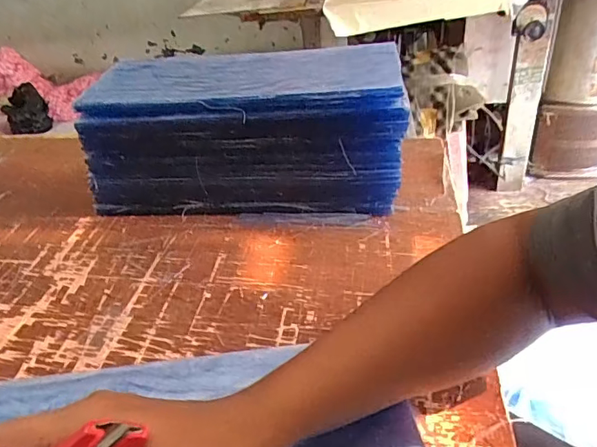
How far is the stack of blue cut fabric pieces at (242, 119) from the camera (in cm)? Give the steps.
Edges: (75, 125), (409, 125)
Physical size ~ 42.3 cm
Size in the image = 409 - 75 = 334 px
Focal length ~ 500 px
Depth = focal length * physical size / size in the image = 500 * 42.3 / 334 = 63.3 cm
